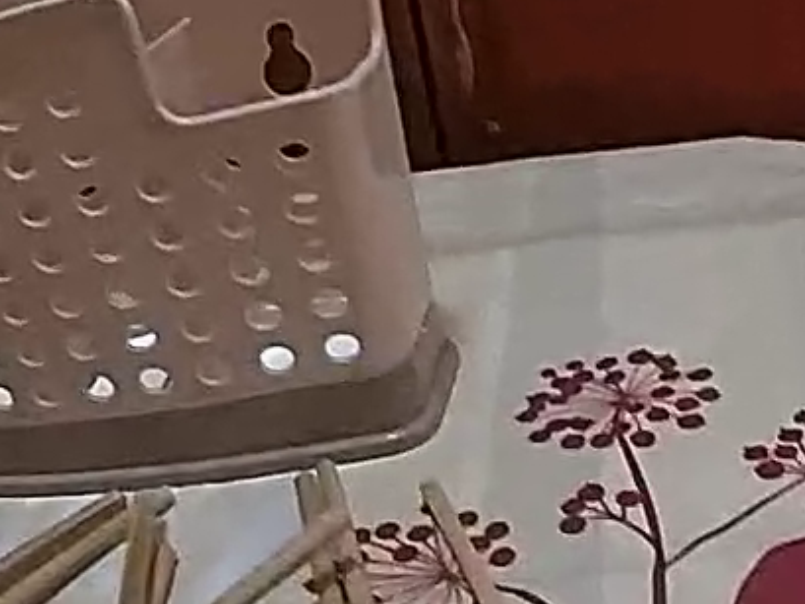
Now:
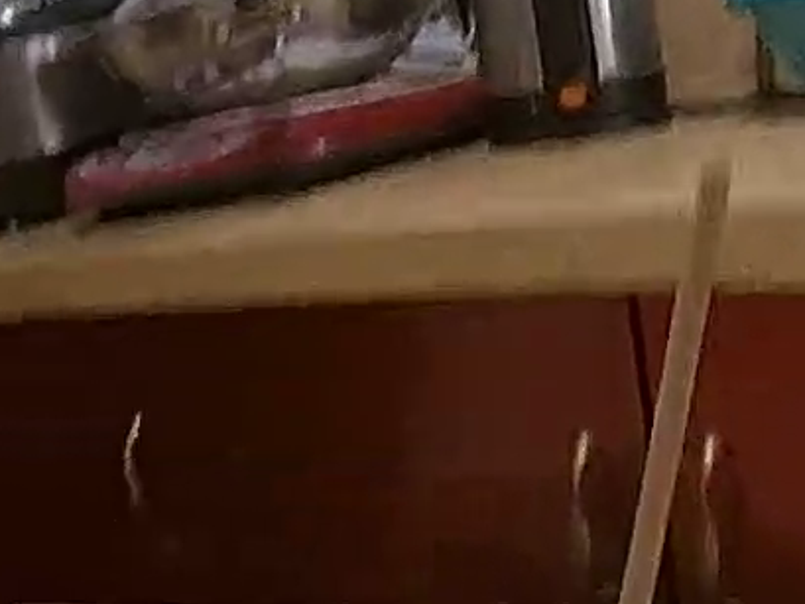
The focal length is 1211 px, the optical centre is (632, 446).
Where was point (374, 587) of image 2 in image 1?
hidden
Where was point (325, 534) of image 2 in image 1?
hidden
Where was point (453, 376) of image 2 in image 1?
out of view
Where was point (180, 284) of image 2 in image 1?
out of view
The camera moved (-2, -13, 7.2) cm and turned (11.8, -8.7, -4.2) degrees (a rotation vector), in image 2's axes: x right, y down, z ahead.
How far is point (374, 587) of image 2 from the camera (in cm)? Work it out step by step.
Match in image 1: hidden, so can't triangulate
Depth ~ 74.3 cm
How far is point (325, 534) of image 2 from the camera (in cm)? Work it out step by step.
Match in image 1: hidden, so can't triangulate
Depth ~ 74.6 cm
